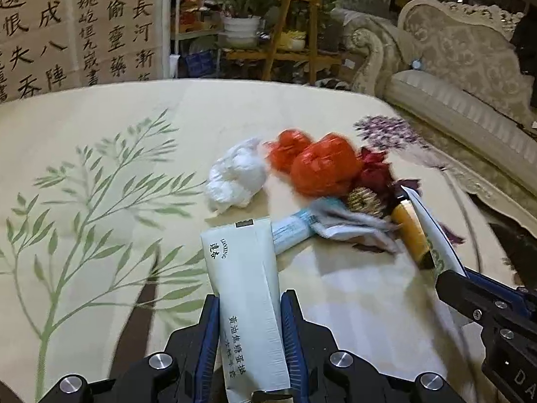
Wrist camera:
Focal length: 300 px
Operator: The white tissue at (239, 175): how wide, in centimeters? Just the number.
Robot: 4.4
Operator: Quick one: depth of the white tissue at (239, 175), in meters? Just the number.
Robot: 0.201
